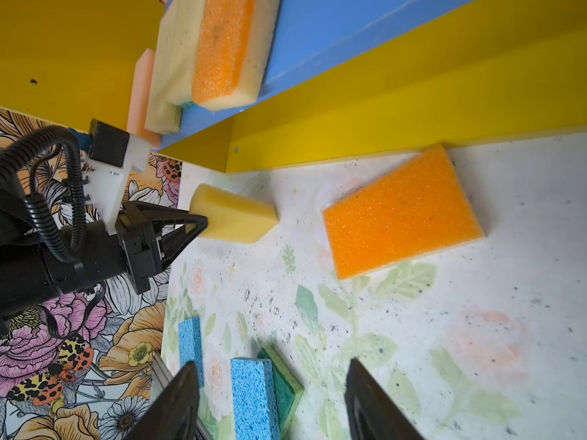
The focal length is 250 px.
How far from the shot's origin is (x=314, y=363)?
0.885ft

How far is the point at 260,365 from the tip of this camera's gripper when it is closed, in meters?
0.221

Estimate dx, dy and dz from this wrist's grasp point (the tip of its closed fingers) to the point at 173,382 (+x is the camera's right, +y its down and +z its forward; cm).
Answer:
(-2.8, -0.7, -1.9)

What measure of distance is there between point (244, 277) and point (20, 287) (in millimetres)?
252

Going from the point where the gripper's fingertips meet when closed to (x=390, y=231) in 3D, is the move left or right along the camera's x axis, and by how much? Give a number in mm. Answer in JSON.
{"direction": "right", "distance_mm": 89}

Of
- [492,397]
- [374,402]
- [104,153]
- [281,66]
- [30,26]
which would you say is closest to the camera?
[374,402]

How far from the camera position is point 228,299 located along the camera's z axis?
0.410m

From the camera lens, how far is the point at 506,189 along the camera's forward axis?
0.182 meters

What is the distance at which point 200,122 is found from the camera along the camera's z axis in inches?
8.90

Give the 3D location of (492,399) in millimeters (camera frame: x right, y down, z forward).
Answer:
(131, 111, 170)

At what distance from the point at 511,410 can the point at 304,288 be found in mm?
185

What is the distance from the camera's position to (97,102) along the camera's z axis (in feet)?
1.019

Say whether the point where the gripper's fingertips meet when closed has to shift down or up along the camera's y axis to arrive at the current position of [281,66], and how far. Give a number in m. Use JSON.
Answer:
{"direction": "up", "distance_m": 0.133}

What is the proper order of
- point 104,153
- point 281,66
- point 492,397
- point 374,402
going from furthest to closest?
point 104,153
point 492,397
point 281,66
point 374,402

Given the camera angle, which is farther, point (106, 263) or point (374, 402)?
point (106, 263)

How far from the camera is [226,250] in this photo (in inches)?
17.09

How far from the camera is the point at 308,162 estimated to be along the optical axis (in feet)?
0.998

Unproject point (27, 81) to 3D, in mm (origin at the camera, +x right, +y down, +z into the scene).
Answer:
(-306, -150, 265)

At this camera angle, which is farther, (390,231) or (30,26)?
(30,26)

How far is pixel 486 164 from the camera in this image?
192 millimetres

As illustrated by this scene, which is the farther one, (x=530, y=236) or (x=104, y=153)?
(x=104, y=153)

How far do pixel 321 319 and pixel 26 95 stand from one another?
0.415 metres

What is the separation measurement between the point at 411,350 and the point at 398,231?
0.301 ft

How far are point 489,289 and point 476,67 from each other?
0.147 metres

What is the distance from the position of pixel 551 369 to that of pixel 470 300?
49 mm

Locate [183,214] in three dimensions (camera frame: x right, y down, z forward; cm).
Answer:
(-13.0, -0.5, 28.1)

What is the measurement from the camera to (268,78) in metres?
0.147
